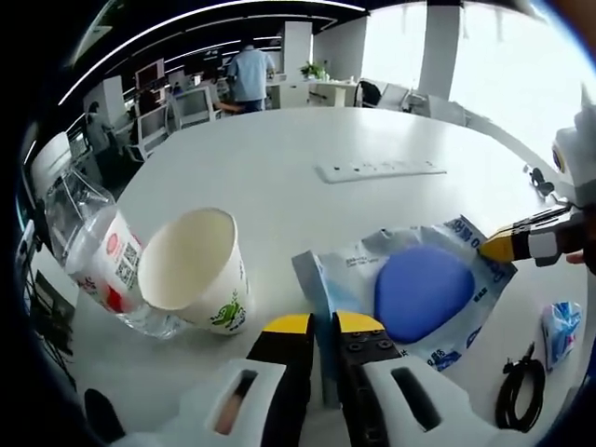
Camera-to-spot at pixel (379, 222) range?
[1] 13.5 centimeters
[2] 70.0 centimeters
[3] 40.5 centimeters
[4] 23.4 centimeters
4

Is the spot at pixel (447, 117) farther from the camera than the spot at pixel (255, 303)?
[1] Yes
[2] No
1

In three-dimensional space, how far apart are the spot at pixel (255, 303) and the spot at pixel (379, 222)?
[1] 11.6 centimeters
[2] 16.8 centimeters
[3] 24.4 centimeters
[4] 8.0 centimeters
2

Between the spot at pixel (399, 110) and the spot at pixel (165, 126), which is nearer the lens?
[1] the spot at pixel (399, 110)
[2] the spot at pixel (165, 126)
2

